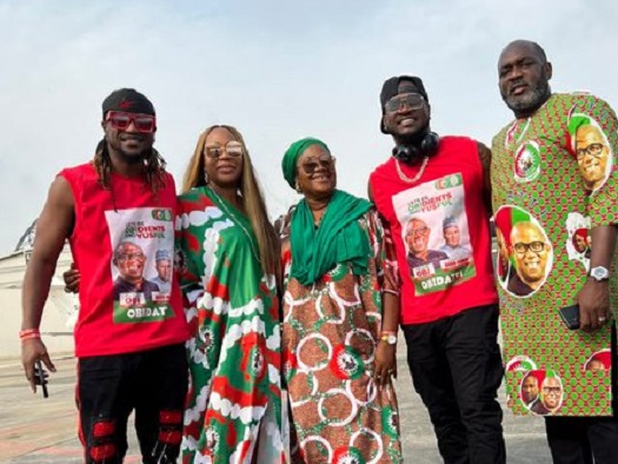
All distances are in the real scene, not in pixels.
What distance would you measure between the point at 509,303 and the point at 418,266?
1.58ft

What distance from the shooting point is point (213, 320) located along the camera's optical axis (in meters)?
3.17

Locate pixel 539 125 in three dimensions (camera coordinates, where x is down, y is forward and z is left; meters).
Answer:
(-0.44, 2.80, -0.95)

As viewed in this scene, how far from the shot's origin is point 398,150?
3305mm

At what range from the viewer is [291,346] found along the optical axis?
3.24 meters

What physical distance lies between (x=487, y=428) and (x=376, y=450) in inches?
21.0

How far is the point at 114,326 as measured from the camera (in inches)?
110

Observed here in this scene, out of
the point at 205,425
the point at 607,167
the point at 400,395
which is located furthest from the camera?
the point at 400,395

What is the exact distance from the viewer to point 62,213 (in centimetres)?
282

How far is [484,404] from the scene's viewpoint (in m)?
2.97

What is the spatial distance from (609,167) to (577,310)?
556 millimetres

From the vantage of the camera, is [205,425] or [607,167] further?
[205,425]

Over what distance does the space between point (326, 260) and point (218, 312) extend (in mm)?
553

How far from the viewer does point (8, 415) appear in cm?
893

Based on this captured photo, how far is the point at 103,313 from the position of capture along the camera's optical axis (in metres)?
2.81

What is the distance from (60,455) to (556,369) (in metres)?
4.22

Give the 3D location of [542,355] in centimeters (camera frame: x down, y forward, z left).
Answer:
(50, 277, -94)

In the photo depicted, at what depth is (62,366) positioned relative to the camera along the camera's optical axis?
62.8 feet

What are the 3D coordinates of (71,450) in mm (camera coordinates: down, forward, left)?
(1782, 5660, 1940)

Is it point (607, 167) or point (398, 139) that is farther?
point (398, 139)

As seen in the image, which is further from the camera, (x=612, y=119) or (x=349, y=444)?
(x=349, y=444)

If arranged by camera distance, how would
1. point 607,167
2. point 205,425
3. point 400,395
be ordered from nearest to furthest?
point 607,167
point 205,425
point 400,395

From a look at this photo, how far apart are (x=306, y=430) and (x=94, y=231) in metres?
1.31
